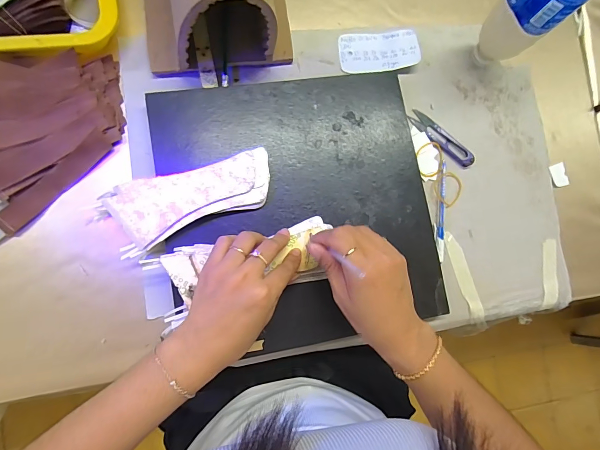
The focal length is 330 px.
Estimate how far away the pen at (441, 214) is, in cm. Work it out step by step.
Edges: (441, 154), (439, 260)
True span across the view ≈ 13.6 cm
Apparent span = √((441 − 439)² + (260 − 154)²) = 106 px
Depth = focal length × true span ÷ apparent span = 330 × 13.6 ÷ 106 = 42.3 cm
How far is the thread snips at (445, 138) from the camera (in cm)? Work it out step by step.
Edges: (412, 111), (473, 163)
True span across the view ≈ 10.5 cm
Apparent span = √((473 − 412)² + (163 − 111)²) = 80 px
Depth = focal length × true span ÷ apparent span = 330 × 10.5 ÷ 80 = 43.3 cm
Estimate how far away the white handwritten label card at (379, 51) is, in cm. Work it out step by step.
Edges: (338, 55), (420, 48)
True span across the view ≈ 10.6 cm
Apparent span = √((420 − 338)² + (55 − 48)²) = 82 px
Depth = focal length × true span ÷ apparent span = 330 × 10.6 ÷ 82 = 42.7 cm
